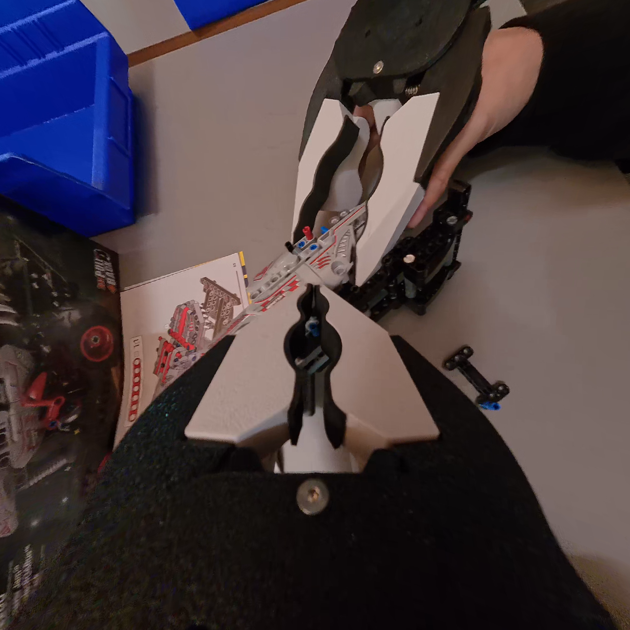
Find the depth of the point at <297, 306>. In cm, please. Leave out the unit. 11.4
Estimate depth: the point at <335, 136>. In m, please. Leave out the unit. 0.163
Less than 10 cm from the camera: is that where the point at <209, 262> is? nope
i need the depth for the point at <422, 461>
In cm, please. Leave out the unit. 6.0
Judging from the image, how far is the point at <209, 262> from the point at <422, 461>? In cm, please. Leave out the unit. 24.3
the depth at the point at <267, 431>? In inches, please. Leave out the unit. 2.6
